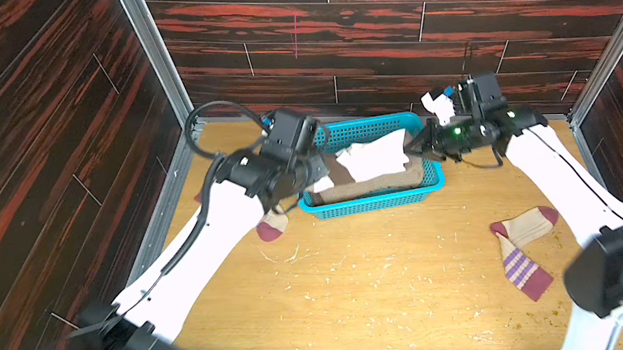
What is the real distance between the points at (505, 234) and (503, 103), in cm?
41.7
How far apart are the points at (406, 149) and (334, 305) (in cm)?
37.6
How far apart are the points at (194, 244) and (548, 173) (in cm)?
46.1
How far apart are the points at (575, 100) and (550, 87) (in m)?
0.105
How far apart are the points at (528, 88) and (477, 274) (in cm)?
57.3
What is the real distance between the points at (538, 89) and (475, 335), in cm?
71.3
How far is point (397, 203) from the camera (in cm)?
100.4
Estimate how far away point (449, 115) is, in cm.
77.1
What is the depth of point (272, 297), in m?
0.893
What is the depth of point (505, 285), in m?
0.904
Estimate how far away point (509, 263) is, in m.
0.919
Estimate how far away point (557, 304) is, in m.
0.883
